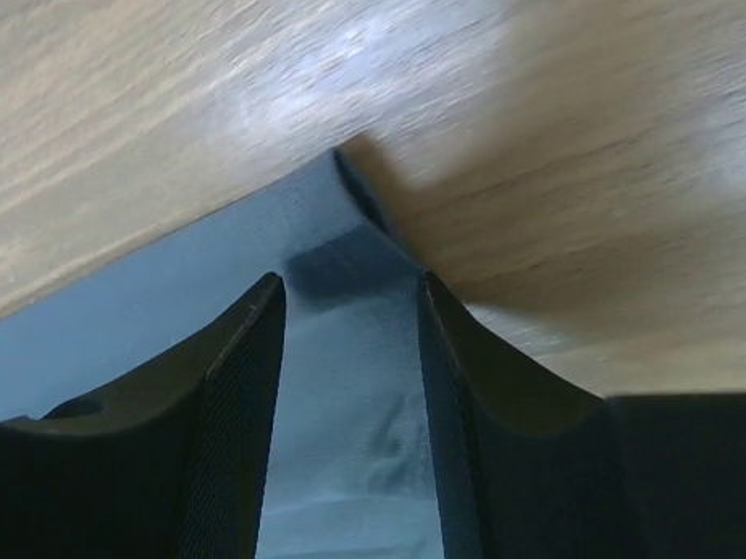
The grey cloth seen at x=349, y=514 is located 9.1 centimeters from the end effector's fingertips.
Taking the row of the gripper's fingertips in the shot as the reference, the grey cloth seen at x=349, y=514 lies below it.
